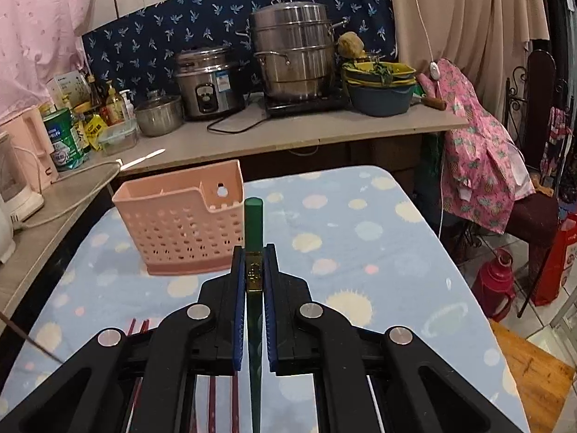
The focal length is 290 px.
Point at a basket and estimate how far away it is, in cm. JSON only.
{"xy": [181, 219], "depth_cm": 38.8}
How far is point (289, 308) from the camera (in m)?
0.075
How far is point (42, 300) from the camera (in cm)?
44.1
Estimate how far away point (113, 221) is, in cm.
61.7
